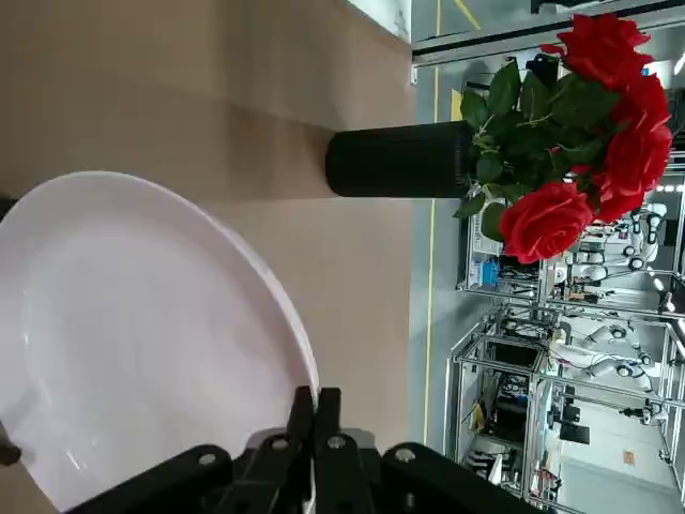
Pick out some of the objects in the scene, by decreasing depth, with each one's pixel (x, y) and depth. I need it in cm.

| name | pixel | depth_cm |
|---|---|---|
| black vase | [428, 161] | 50.1 |
| red rose | [611, 209] | 46.2 |
| red rose | [547, 221] | 41.8 |
| red rose | [643, 101] | 40.1 |
| red rose | [637, 157] | 39.4 |
| red rose | [599, 48] | 39.1 |

